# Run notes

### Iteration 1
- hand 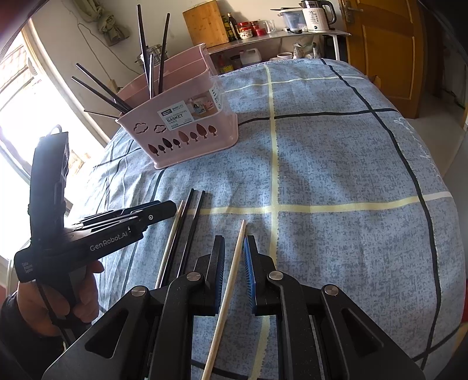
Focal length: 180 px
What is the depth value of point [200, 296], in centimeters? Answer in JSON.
{"answer_cm": 6.9}
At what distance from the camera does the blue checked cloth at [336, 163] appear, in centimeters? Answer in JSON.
{"answer_cm": 16.6}
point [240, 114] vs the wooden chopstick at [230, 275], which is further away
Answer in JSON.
{"answer": "point [240, 114]"}

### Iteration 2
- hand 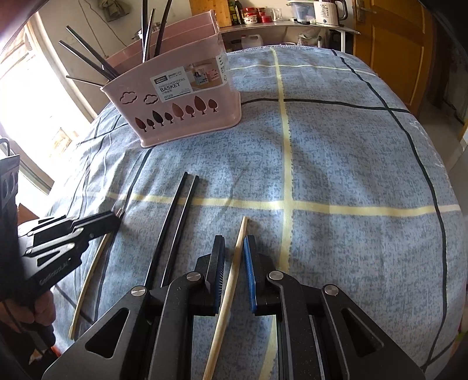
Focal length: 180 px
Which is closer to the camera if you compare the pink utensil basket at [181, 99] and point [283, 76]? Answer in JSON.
{"answer": "pink utensil basket at [181, 99]"}
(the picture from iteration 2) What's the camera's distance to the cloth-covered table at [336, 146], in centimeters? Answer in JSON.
{"answer_cm": 14.8}

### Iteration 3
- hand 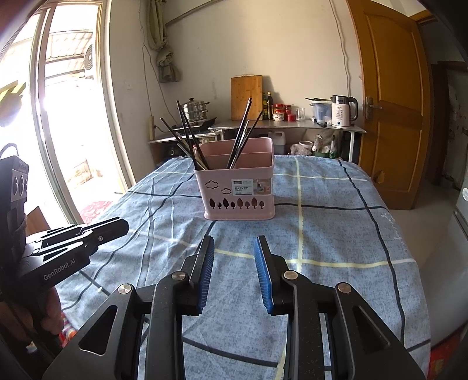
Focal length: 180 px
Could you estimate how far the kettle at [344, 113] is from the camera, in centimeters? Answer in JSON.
{"answer_cm": 97.6}
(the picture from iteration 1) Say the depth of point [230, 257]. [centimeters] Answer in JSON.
{"answer_cm": 15.4}
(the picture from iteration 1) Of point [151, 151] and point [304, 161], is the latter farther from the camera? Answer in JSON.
{"answer": false}
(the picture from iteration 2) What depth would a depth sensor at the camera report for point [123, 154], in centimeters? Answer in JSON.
{"answer_cm": 22.6}
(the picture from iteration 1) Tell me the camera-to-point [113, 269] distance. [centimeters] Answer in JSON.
{"answer_cm": 19.3}
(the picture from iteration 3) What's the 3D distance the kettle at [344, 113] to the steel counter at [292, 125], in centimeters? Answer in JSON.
{"answer_cm": 41.8}
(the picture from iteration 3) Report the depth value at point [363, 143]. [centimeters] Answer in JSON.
{"answer_cm": 110.6}
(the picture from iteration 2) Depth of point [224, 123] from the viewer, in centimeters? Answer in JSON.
{"answer_cm": 20.0}
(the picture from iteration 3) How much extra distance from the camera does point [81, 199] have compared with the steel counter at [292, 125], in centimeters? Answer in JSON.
{"answer_cm": 106.9}
